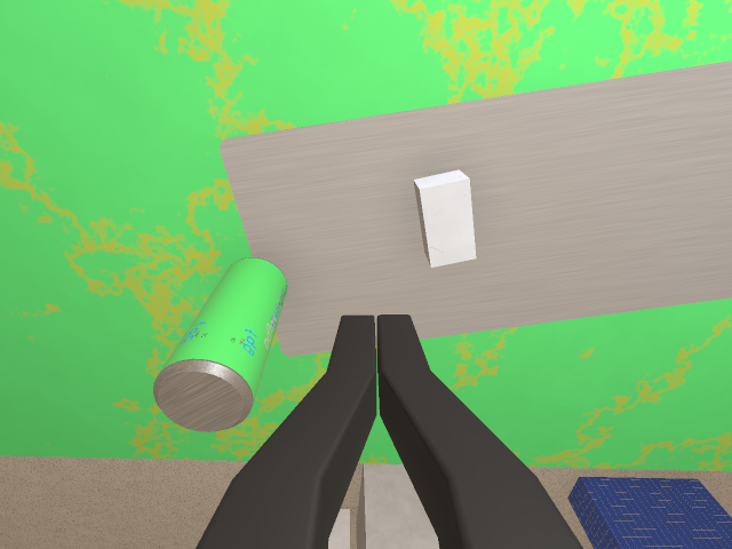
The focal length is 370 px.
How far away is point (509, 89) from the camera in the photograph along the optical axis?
0.846 feet

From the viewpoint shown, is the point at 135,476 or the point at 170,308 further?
the point at 135,476

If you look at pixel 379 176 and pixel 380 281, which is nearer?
pixel 379 176

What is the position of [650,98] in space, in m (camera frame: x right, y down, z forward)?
(0.201, -0.124, 0.262)

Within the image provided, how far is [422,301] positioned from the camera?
1.093ft

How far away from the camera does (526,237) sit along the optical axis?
0.308 m

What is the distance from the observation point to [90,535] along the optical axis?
1.694 m

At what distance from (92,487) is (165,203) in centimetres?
184.7

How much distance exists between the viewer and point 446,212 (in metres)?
0.266

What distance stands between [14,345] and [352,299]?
317 millimetres

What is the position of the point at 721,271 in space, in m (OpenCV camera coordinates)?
(0.316, -0.003, 0.330)

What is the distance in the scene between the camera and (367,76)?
251 mm

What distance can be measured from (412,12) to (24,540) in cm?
256.0

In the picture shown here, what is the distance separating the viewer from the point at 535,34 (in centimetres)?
24.3

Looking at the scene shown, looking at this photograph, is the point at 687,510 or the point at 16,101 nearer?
the point at 16,101

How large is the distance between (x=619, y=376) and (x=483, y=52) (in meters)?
0.346

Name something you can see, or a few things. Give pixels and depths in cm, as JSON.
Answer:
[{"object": "block", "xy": [446, 217], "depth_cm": 26.8}, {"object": "can", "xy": [224, 350], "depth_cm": 20.3}]

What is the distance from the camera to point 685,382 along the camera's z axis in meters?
0.395
